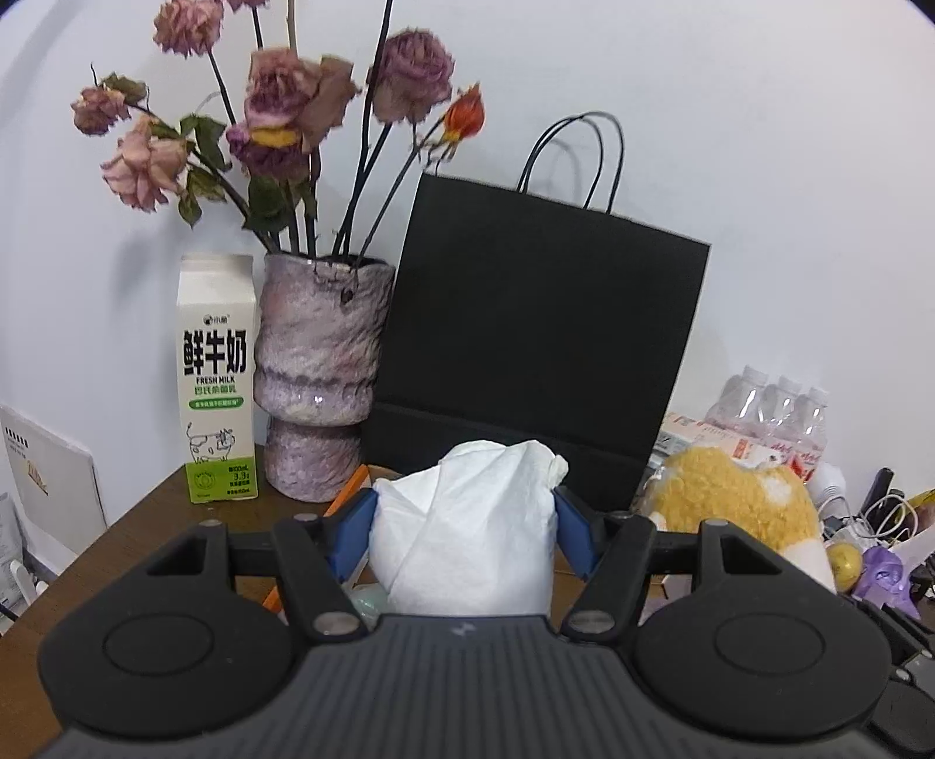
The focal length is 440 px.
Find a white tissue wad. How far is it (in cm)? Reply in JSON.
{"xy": [468, 538], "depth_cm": 11.5}
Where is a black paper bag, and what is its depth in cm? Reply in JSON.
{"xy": [538, 339], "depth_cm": 35.7}
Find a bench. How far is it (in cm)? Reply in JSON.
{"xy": [111, 549], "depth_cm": 26.7}
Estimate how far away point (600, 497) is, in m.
0.39
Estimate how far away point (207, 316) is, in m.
0.32
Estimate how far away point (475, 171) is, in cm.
42.2
